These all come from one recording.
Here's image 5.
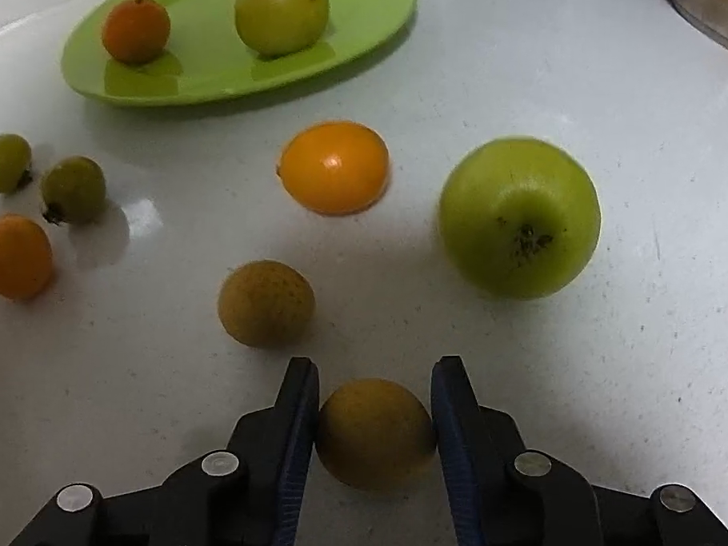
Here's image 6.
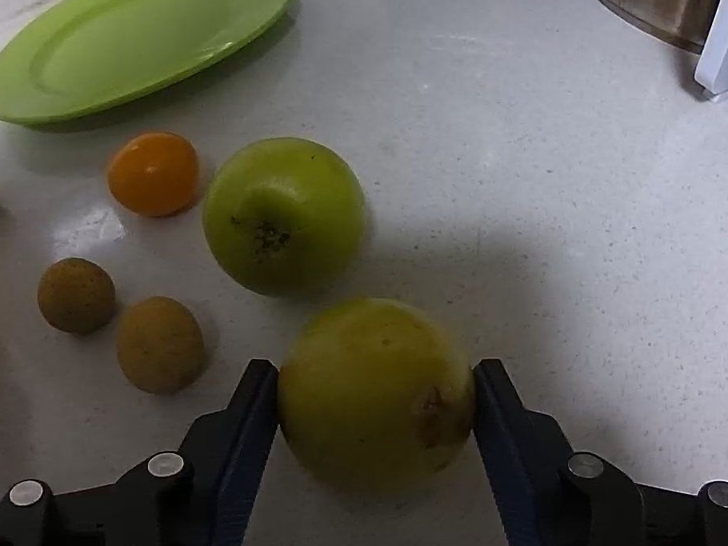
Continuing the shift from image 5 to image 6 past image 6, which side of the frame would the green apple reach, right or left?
left
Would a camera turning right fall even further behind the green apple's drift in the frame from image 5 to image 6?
yes
